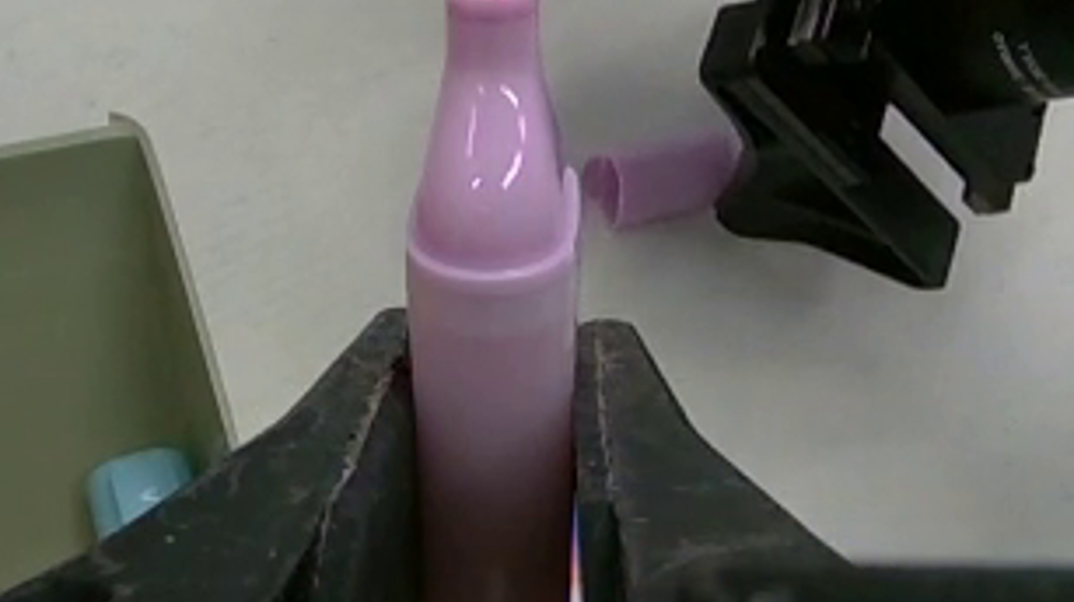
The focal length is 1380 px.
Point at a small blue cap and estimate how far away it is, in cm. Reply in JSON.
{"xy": [113, 488], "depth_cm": 31.0}
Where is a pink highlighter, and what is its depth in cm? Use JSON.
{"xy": [495, 208], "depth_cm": 10.9}
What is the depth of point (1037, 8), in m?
0.300
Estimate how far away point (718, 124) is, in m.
0.437
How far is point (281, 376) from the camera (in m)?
0.370
